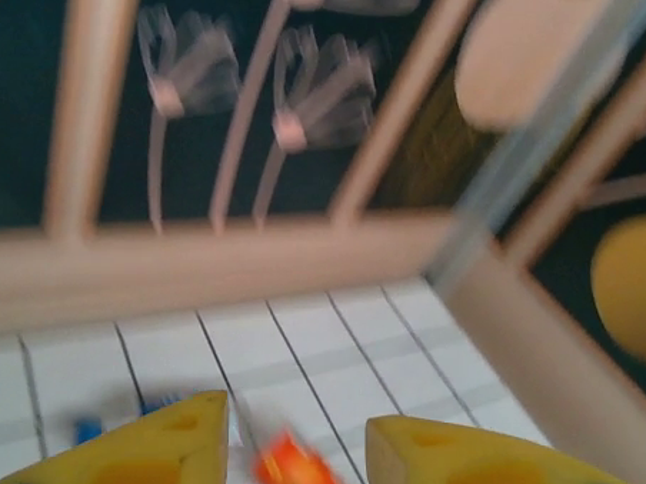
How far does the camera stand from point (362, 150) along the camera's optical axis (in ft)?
2.239

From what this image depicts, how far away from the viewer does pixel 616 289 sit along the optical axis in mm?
755

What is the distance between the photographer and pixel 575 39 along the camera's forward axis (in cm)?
72.5

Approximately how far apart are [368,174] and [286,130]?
0.517 ft

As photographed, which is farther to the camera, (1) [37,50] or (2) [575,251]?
(2) [575,251]

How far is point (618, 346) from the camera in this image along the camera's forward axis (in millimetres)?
757

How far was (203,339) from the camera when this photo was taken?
2.201 feet

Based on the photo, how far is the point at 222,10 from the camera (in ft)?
1.530

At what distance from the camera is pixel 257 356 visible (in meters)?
0.685

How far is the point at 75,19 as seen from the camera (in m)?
0.410

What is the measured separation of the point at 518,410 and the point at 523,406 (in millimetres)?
64

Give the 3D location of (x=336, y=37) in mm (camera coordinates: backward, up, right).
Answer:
(-544, 199, 13)

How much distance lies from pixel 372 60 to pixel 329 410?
39.6 cm

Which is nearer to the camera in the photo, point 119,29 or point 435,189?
point 119,29

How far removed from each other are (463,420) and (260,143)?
0.436 metres

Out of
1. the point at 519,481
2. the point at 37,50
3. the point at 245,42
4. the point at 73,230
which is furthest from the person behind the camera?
the point at 73,230

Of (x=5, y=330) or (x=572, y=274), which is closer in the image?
(x=5, y=330)

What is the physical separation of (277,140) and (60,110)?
226 mm

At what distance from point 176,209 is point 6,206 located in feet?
0.554

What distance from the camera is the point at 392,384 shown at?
73.6 centimetres

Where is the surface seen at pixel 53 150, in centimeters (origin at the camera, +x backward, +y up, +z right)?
(-48.0, 8.1, -23.8)

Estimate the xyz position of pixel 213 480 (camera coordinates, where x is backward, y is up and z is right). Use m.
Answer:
(-0.080, -0.034, -0.016)

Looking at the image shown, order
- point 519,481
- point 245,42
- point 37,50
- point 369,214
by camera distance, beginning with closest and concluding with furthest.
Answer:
1. point 519,481
2. point 37,50
3. point 245,42
4. point 369,214
